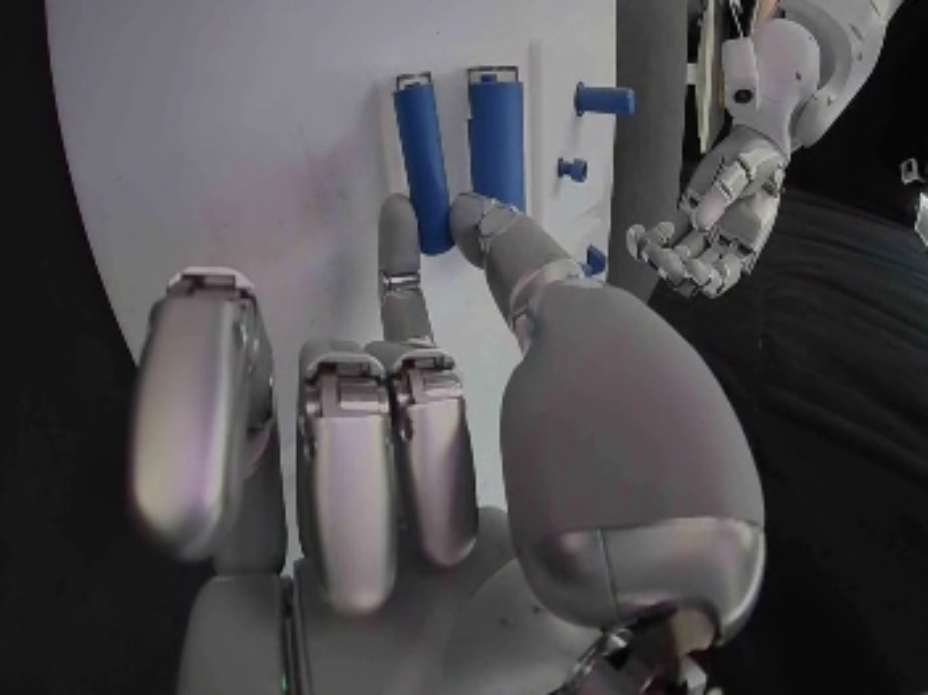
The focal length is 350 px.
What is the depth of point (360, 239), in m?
0.141
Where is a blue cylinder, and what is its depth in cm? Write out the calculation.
Pixel: (495, 133)
Edge pixels: (469, 140), (522, 139)
Apparent size = √((522 - 469)² + (140 - 139)²) = 53 px
Physical size ≈ 2.4 cm
Depth = focal length × physical size / apparent size = 350 × 2.4 / 53 = 15.8 cm
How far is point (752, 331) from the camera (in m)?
0.963
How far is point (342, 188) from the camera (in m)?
0.130
